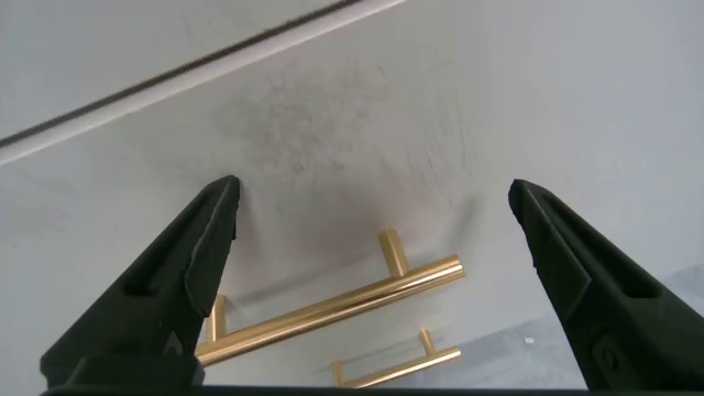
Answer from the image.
Input: Which is the closer of the two, the point at (383, 182) or the point at (172, 162)?
Output: The point at (172, 162)
Input: The point at (290, 160) — depth?
Output: 146 millimetres
Input: The point at (290, 160) and the point at (243, 174): distance?
Output: 20 millimetres
